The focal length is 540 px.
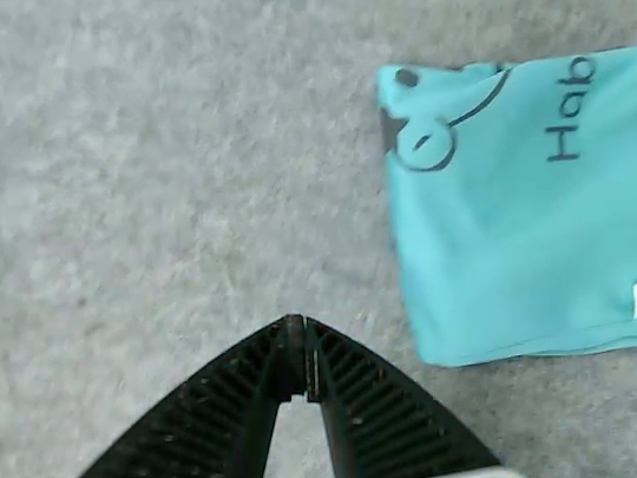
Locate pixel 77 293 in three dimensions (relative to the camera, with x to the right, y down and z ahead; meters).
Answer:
(-0.116, 0.026, 0.260)

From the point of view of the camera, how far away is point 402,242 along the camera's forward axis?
24.8cm

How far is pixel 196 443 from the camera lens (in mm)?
88

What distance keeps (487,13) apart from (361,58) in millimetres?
66

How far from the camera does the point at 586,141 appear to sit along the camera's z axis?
247 mm

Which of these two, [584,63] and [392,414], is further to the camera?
[584,63]

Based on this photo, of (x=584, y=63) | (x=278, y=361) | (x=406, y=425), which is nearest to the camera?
(x=406, y=425)

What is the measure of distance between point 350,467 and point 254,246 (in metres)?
0.184

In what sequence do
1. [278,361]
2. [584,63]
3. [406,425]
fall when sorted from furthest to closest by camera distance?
[584,63] → [278,361] → [406,425]

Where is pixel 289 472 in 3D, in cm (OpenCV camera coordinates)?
(-1.4, 11.6, 26.6)

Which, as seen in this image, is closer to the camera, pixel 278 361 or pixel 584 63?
pixel 278 361

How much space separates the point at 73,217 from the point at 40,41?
3.31 inches

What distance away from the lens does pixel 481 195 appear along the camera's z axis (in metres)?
0.243

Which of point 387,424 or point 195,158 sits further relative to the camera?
point 195,158

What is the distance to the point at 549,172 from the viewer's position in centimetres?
24.6

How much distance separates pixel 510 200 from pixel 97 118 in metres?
0.198

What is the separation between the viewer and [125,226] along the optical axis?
0.260m

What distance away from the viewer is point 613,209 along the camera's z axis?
249mm

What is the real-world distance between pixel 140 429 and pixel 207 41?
212 millimetres

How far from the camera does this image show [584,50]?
26.5 centimetres

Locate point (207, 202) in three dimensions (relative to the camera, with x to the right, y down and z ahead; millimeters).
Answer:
(-54, -18, 261)

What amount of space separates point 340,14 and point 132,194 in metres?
0.133

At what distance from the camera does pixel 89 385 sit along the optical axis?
262mm
